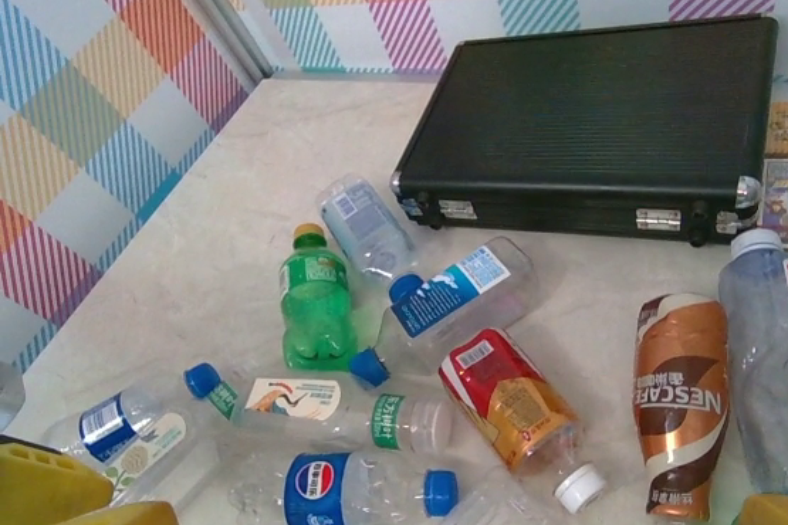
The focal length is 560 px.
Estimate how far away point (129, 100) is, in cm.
71.5
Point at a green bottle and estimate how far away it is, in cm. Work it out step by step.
Location: (320, 338)
Edge pixels: (282, 299), (350, 296)
Apparent size = √((350 − 282)² + (299 − 296)²) = 68 px
Actual size ≈ 5.7 cm
Distance from the camera = focal length × actual size ÷ apparent size = 560 × 5.7 ÷ 68 = 46.9 cm
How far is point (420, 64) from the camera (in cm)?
70.5
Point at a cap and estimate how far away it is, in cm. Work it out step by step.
Location: (585, 484)
Edge pixels: (563, 503), (598, 473)
Apparent size = √((598 − 563)² + (503 − 473)²) = 46 px
Actual size ≈ 2.8 cm
Distance from the camera = focal length × actual size ÷ apparent size = 560 × 2.8 ÷ 46 = 34.1 cm
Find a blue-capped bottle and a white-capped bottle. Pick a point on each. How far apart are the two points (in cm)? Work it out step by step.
Blue-capped bottle: pixel (364, 491), depth ≈ 36.8 cm
White-capped bottle: pixel (320, 409), depth ≈ 40.0 cm
Gap in the image plane ≈ 6.1 cm
Depth gap = 40.0 − 36.8 = 3.2 cm
Total distance = √(gap in the image plane² + depth gap²) = √(6.1² + 3.2²) = 6.9 cm
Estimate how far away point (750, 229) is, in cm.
40.5
